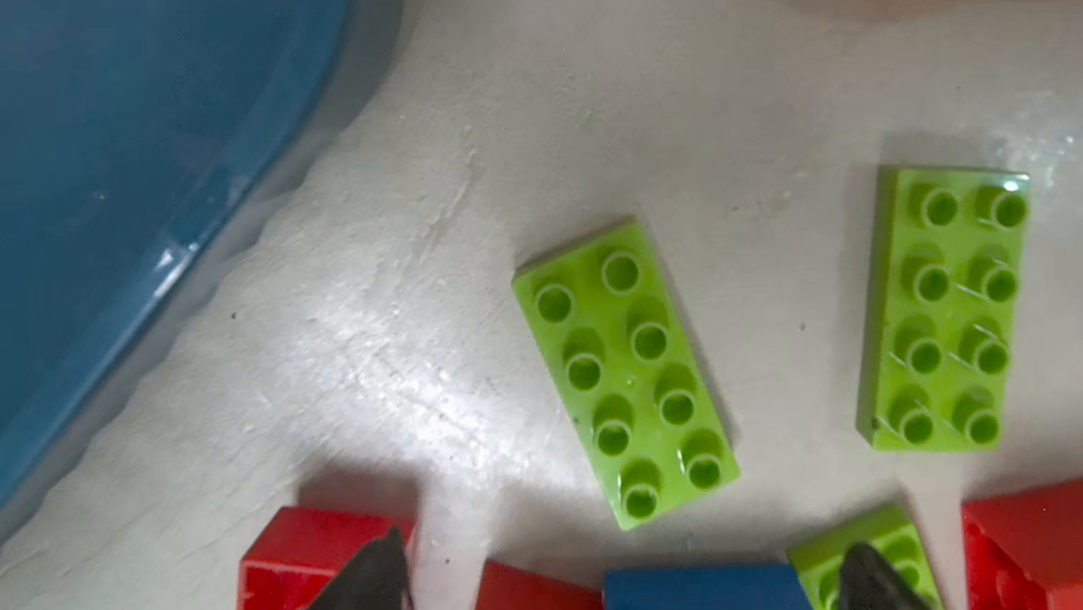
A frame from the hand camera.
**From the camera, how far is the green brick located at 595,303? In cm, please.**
Roughly 14.2 cm

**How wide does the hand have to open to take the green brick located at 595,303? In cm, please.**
Roughly 3.1 cm

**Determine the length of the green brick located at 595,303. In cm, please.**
Roughly 6.2 cm

